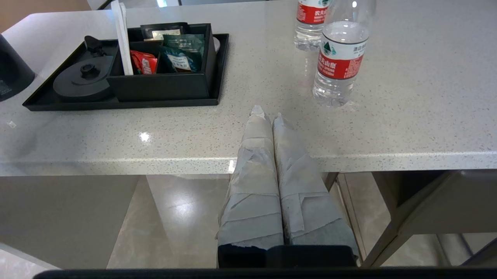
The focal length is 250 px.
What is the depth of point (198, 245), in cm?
119.3
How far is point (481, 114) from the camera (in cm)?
38.1
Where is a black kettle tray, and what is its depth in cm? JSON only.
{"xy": [44, 101], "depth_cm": 47.1}
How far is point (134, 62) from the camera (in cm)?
43.4
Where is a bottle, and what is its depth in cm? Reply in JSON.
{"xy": [346, 30], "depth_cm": 32.1}
